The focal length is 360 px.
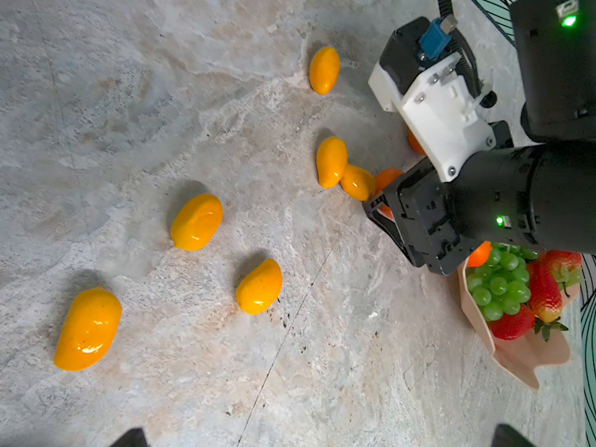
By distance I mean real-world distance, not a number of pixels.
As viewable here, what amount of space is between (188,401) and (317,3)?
315mm

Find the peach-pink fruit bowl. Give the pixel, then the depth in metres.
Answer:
(530, 360), 0.379 metres

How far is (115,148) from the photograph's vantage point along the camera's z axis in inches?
8.65

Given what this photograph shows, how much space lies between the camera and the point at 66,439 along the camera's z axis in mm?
189

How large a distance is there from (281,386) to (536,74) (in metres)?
0.24

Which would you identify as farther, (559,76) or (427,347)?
(427,347)

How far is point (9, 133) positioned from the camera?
194 millimetres

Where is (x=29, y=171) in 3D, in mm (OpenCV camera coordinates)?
(-138, -25, 196)

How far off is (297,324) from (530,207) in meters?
0.17

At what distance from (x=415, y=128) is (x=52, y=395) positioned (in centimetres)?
25.0

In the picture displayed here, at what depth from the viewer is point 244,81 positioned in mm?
273

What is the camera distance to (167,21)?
24.6cm

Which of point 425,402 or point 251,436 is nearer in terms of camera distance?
point 251,436

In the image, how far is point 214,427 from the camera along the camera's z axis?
230 millimetres

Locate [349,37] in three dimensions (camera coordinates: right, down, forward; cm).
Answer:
(5.0, -16.4, 34.2)

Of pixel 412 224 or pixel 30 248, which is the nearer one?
pixel 30 248

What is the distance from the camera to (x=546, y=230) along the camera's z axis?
0.18 metres

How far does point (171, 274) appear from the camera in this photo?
22.7 centimetres
